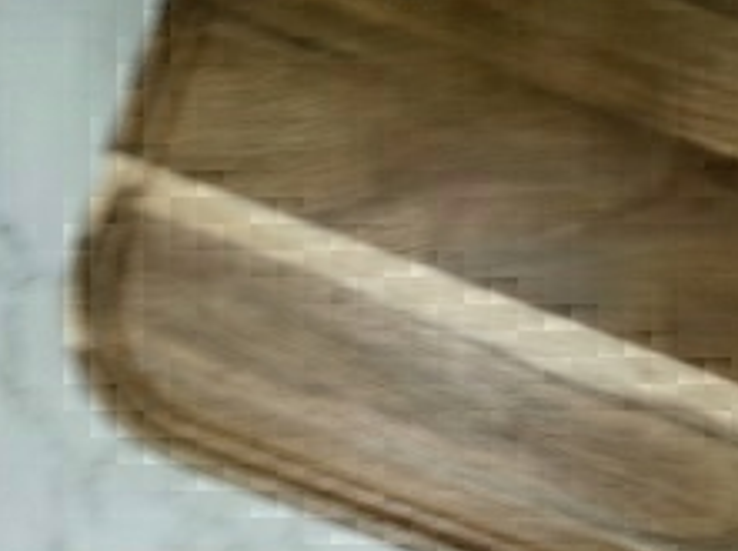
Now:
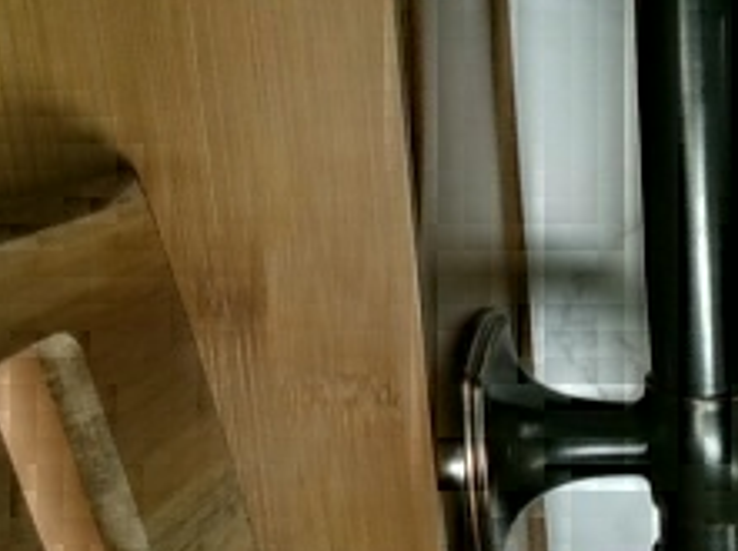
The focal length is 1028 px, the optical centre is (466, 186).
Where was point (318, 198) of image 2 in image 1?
out of view
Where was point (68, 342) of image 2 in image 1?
out of view
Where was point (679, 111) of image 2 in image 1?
out of view
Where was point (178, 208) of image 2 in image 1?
out of view
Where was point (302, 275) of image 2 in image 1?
out of view
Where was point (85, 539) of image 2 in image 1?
out of view
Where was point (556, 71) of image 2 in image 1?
out of view
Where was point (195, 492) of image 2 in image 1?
out of view
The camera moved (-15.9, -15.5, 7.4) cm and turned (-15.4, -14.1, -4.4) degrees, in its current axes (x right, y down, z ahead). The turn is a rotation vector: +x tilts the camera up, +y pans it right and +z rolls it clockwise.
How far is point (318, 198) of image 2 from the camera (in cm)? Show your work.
Same point in image 1: out of view, so can't triangulate
Estimated depth ≈ 17.0 cm
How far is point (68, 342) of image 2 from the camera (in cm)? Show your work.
Same point in image 1: out of view, so can't triangulate
Estimated depth ≈ 15.0 cm
